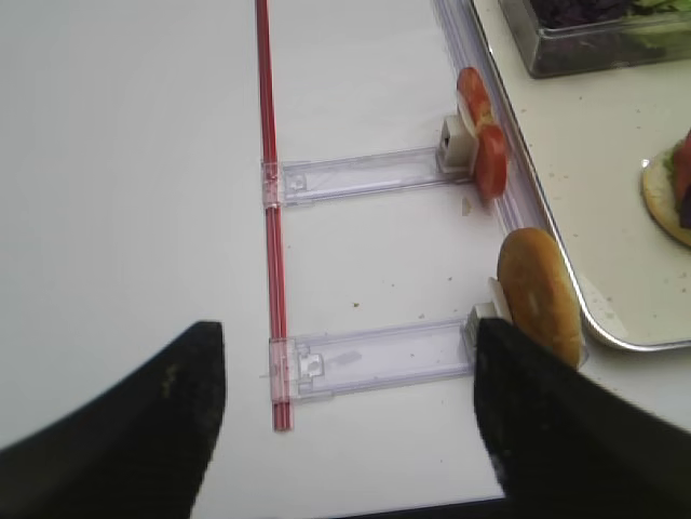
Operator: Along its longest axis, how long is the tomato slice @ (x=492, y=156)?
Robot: About 48 millimetres.
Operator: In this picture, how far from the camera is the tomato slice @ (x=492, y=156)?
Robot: About 334 millimetres.
